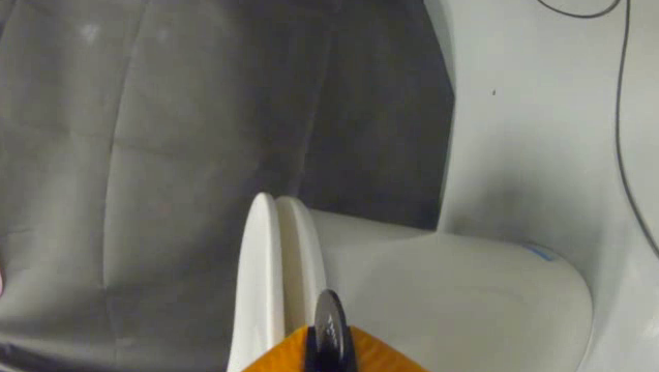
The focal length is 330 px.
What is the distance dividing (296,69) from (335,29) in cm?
11.1

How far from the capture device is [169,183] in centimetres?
49.5

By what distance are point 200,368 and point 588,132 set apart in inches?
31.91

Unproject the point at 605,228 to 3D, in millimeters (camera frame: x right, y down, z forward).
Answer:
(276, 49, 244)

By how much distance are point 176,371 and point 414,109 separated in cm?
77.7

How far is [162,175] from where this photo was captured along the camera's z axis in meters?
0.490

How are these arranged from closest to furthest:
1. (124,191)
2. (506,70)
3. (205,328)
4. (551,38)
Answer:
(551,38) < (506,70) < (124,191) < (205,328)

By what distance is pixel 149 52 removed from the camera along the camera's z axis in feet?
1.451

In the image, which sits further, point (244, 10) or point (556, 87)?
point (244, 10)

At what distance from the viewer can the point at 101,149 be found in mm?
459

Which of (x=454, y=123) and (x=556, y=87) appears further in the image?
(x=454, y=123)

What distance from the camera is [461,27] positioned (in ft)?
1.697

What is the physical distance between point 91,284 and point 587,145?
81.8 centimetres

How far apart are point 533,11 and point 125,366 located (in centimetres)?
106.9

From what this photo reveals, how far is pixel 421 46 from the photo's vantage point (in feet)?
1.834

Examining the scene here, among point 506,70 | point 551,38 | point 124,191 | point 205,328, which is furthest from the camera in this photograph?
point 205,328

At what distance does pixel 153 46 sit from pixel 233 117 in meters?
0.202

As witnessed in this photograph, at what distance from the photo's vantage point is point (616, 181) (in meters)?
0.236

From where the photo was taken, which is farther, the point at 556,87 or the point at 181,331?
the point at 181,331

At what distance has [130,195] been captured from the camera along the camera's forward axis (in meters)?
0.485

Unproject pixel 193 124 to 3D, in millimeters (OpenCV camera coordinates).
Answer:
(-212, -109, 485)

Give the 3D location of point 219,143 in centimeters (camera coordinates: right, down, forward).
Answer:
(-17.2, -7.6, 49.9)

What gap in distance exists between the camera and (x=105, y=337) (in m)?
0.519
